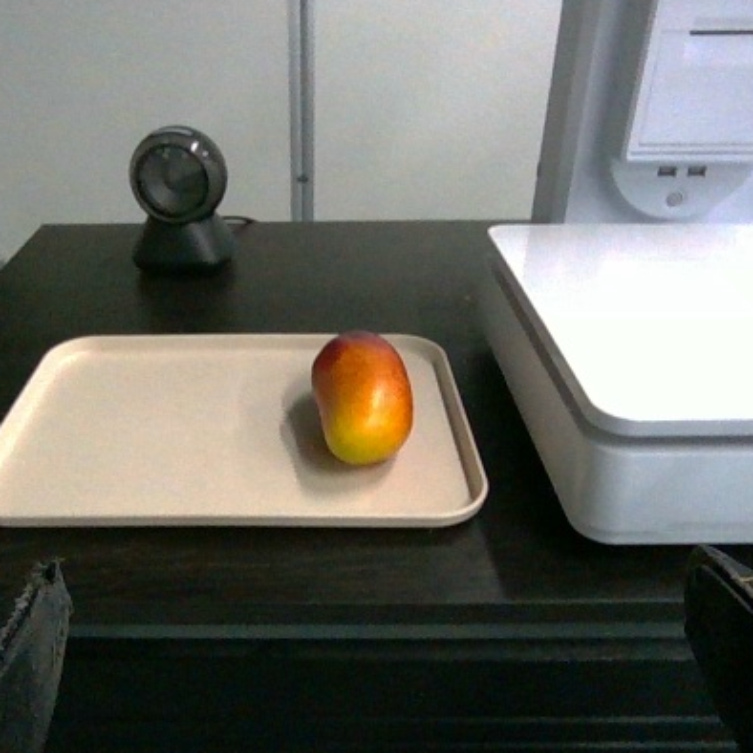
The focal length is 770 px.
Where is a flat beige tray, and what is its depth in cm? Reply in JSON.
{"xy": [172, 444], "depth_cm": 49.3}
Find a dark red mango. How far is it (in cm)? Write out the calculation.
Pixel: (362, 398)
Edges: (318, 409), (411, 387)
Span in the image = sqrt((411 - 318)**2 + (409 - 387)**2) = 96 px
Actual span ~ 5.8 cm
Depth = focal length * actual span / span in the image = 770 * 5.8 / 96 = 46.5 cm
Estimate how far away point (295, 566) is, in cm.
40.4
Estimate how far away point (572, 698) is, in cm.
39.7
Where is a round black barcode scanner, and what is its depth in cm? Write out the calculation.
Pixel: (180, 199)
Edges: (176, 126), (185, 271)
Span in the image = sqrt((185 - 176)**2 + (271 - 126)**2) = 145 px
Actual span ~ 13.3 cm
Depth = focal length * actual span / span in the image = 770 * 13.3 / 145 = 70.6 cm
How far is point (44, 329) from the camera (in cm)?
64.5
